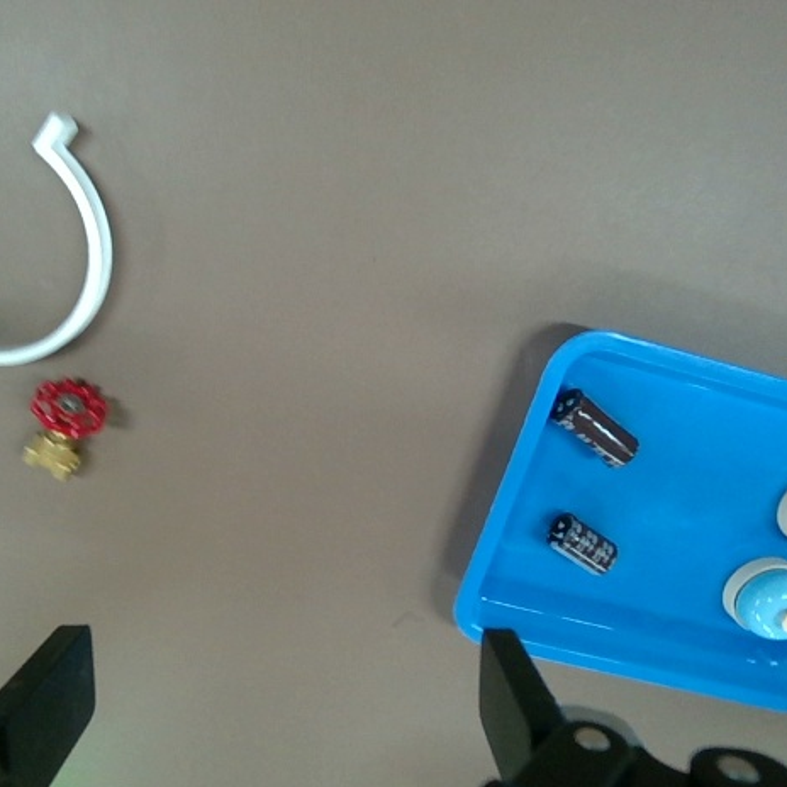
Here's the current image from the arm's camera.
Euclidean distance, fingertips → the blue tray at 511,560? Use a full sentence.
The distance from the fingertips to the blue tray at 511,560 is 40.5 cm.

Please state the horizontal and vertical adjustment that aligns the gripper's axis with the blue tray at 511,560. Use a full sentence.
To line the gripper up with the blue tray at 511,560 in its own frame, it should move 15.9 cm right and 8.9 cm down.

